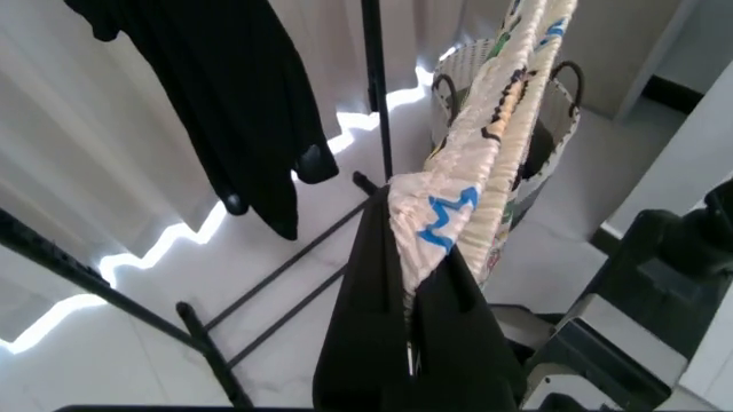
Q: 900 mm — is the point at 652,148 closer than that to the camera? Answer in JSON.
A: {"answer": false}
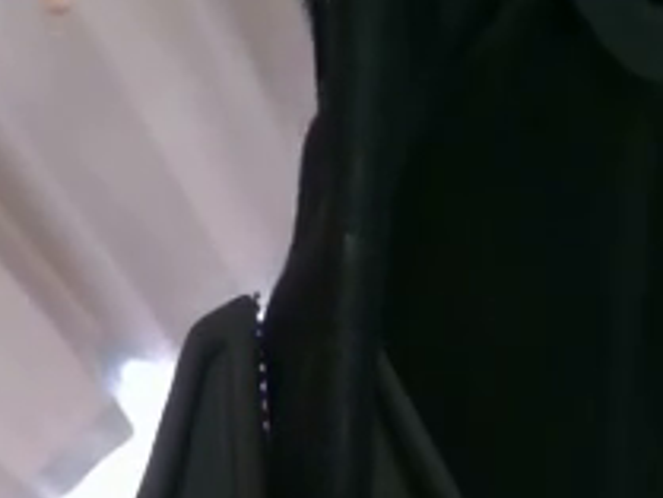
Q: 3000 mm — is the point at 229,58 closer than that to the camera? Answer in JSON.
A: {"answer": true}
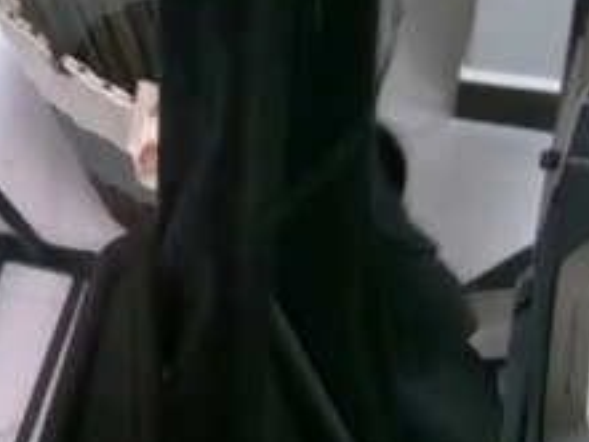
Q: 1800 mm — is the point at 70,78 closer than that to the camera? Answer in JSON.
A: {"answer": true}
